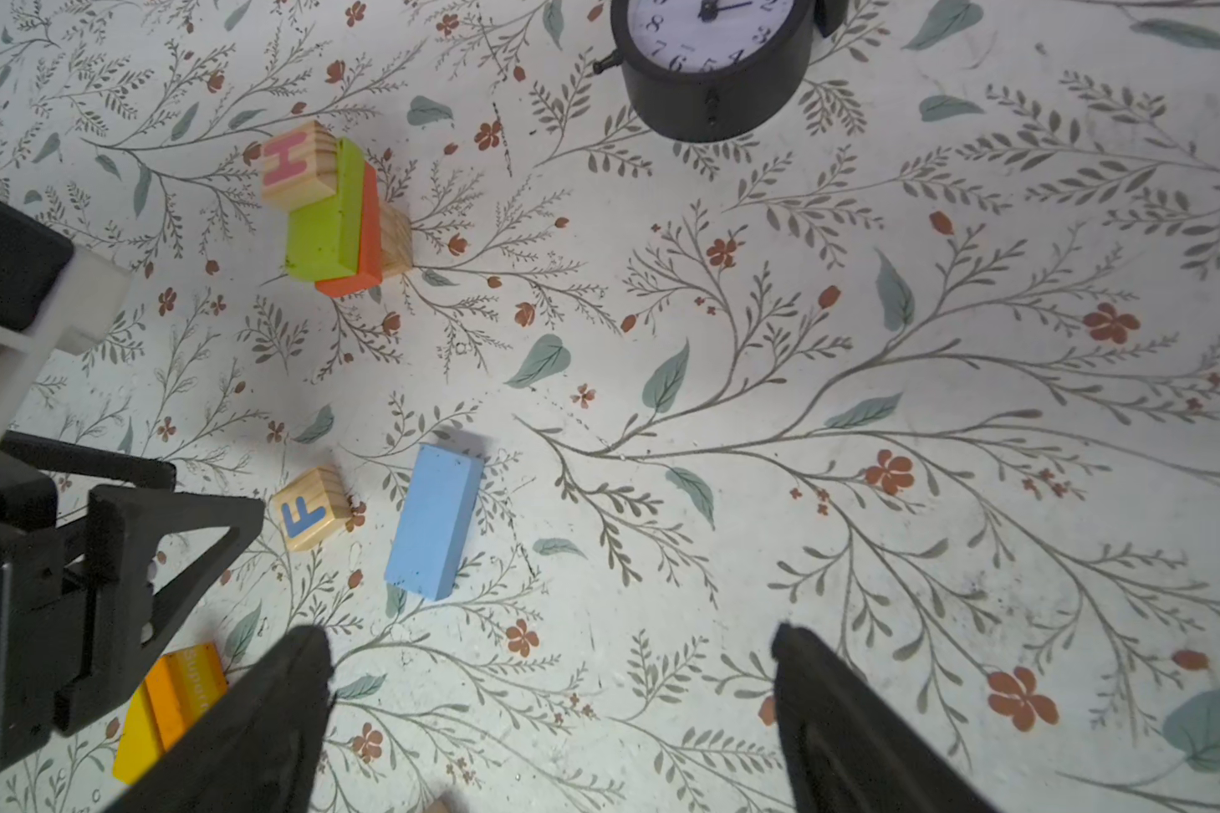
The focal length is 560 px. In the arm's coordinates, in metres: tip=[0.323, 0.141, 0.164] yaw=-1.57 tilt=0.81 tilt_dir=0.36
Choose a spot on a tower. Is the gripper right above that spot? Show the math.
Tower: at (336, 217)
Spot straight below the gripper: (674, 575)
Offset right in the picture: about -0.133 m
Offset up in the picture: about 0.144 m
Picture right, in the arm's axes = (cos(yaw), sin(yaw)) = (cos(-1.57), sin(-1.57)) = (0.001, -1.000)
Picture up, in the arm's axes = (-sin(yaw), cos(yaw)) = (1.000, 0.001)
Move = offset right * picture right + offset up * picture up = -0.133 * (0.001, -1.000) + 0.144 * (1.000, 0.001) = (0.144, 0.133) m
New position = tip + move = (0.323, 0.141) + (0.144, 0.133) = (0.467, 0.274) m
Length of the move = sqrt(0.144^2 + 0.133^2) = 0.196 m
Lined up (within 0.02 m)? 0.196 >= 0.02, so no
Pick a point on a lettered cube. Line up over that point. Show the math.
Lettered cube: at (312, 509)
Spot straight below the gripper: (674, 575)
Offset right in the picture: about -0.174 m
Offset up in the picture: about 0.025 m
Picture right, in the arm's axes = (cos(yaw), sin(yaw)) = (cos(-1.57), sin(-1.57)) = (0.001, -1.000)
Picture up, in the arm's axes = (-sin(yaw), cos(yaw)) = (1.000, 0.001)
Move = offset right * picture right + offset up * picture up = -0.174 * (0.001, -1.000) + 0.025 * (1.000, 0.001) = (0.025, 0.174) m
New position = tip + move = (0.323, 0.141) + (0.025, 0.174) = (0.348, 0.315) m
Length of the move = sqrt(0.025^2 + 0.174^2) = 0.176 m
Already lined up (within 0.02 m)? 0.176 >= 0.02, so no
